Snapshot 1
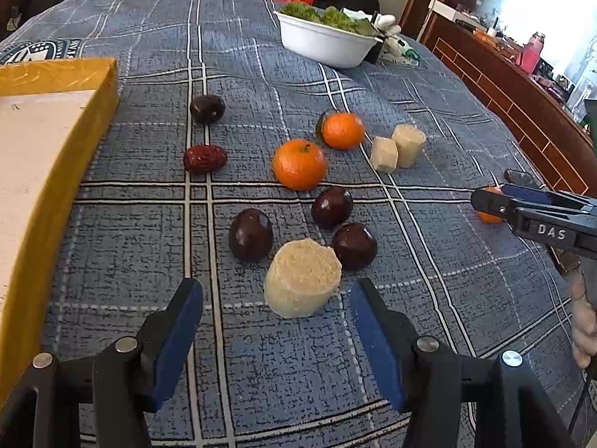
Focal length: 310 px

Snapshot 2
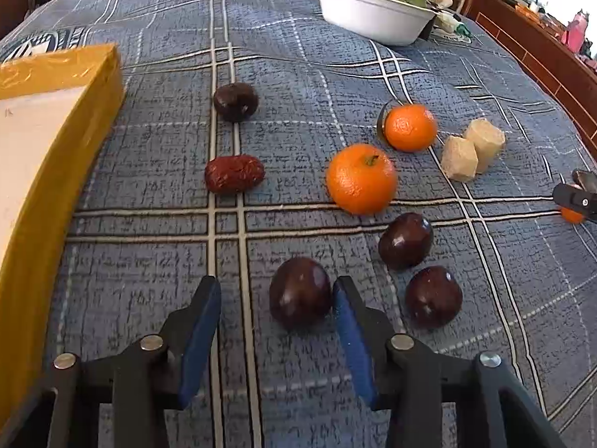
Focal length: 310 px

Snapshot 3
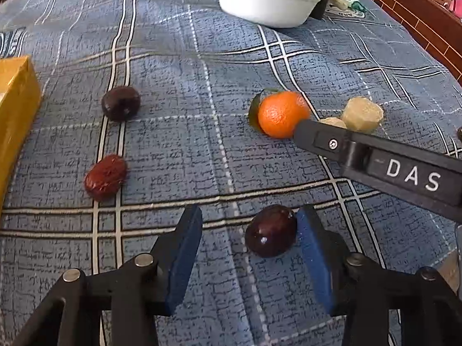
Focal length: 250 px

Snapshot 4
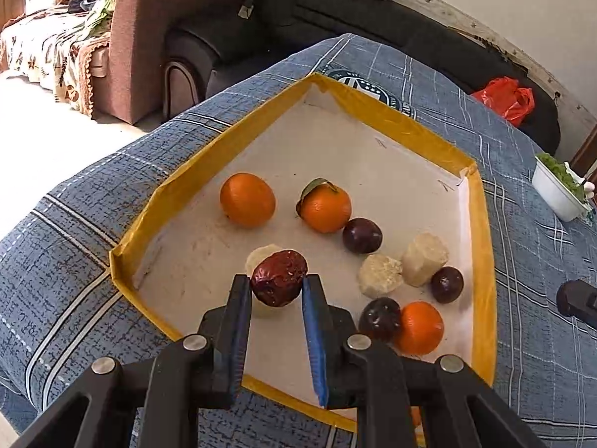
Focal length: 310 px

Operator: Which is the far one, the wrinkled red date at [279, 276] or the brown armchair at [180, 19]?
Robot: the brown armchair
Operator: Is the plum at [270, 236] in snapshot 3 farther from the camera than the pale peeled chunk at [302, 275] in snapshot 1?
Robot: no
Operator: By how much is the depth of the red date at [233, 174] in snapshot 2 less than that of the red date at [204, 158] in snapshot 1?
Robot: 2.0 in
